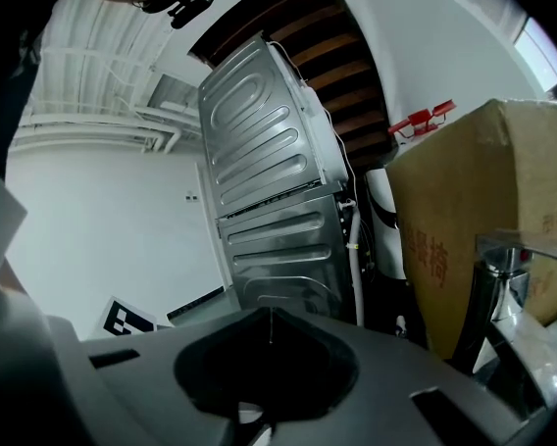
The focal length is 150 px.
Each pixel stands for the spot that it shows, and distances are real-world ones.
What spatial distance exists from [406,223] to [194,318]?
2.061 meters

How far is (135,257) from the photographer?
123.3 cm

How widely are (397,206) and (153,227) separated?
2198mm

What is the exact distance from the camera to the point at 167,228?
5.275 ft

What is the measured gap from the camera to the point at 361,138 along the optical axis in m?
1.547

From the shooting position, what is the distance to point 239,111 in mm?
505

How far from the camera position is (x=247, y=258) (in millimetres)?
563

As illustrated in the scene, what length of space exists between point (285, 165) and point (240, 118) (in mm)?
292

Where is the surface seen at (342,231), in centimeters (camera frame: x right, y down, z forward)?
(17.6, 2.3, 39.0)

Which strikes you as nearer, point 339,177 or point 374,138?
point 339,177

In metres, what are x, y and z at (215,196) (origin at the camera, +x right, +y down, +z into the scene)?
(-0.277, -0.119, 0.617)

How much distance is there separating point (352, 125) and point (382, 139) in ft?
1.393

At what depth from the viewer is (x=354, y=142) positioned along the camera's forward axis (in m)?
1.593

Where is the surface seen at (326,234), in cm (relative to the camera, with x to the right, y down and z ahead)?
(13.4, 3.2, 40.8)

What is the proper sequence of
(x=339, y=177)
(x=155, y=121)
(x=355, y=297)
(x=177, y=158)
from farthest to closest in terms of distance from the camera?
1. (x=177, y=158)
2. (x=155, y=121)
3. (x=339, y=177)
4. (x=355, y=297)

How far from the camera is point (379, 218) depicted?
0.922m

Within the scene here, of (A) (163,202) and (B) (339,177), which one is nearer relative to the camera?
(B) (339,177)

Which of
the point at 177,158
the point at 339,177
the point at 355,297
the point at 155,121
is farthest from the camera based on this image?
the point at 177,158

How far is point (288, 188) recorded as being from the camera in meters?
0.447

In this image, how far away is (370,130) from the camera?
4.734 feet

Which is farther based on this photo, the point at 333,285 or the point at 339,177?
the point at 339,177

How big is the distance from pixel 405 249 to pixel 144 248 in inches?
87.37

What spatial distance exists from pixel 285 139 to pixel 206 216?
6.647ft
